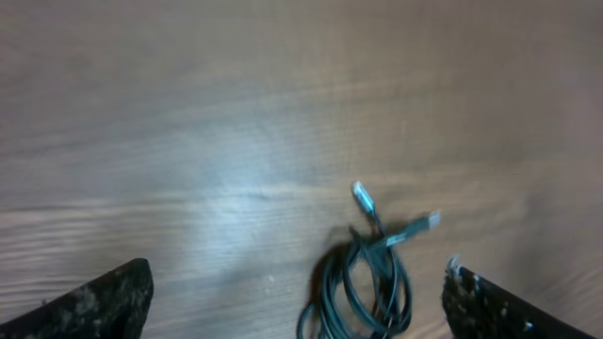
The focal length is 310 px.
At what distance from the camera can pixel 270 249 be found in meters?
0.278

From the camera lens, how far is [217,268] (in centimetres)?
25.8

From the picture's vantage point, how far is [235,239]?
0.268 metres

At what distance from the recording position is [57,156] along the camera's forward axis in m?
0.233

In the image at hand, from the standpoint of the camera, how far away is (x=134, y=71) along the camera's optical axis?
0.266 m

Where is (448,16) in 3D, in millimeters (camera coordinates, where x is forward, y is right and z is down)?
(434, 209, -220)

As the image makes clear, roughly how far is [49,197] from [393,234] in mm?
304

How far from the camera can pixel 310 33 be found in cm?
34.1

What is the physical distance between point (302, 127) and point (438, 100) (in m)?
0.197

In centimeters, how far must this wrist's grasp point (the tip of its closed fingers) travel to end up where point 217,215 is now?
18.6

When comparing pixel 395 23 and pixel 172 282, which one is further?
pixel 395 23

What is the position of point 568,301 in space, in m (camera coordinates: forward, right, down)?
(0.404, 0.354, 0.175)

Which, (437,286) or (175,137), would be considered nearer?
(175,137)

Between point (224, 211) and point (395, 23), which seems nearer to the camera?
point (224, 211)

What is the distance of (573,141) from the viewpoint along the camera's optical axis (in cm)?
48.1

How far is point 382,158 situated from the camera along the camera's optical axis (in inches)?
13.46

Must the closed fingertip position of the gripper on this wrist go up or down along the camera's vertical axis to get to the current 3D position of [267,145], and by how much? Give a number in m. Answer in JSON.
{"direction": "up", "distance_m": 0.057}

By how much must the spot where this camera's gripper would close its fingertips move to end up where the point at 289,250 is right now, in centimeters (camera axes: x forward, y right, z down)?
(18.8, -1.1, 4.1)

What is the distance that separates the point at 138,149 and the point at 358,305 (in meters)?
0.231

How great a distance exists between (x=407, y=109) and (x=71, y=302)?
0.366 metres

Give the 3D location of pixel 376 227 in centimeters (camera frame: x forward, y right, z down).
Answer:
(32.2, 7.8, 6.0)

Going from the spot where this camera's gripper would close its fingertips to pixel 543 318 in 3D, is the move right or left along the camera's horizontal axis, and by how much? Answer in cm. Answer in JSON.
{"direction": "right", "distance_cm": 5.0}

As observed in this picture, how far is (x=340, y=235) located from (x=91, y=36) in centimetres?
28.6

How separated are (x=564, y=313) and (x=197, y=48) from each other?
0.548m

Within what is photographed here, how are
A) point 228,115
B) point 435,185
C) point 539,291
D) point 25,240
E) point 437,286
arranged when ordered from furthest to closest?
1. point 539,291
2. point 435,185
3. point 437,286
4. point 228,115
5. point 25,240

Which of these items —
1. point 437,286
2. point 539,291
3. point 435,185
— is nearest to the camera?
point 437,286

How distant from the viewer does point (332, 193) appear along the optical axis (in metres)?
0.311
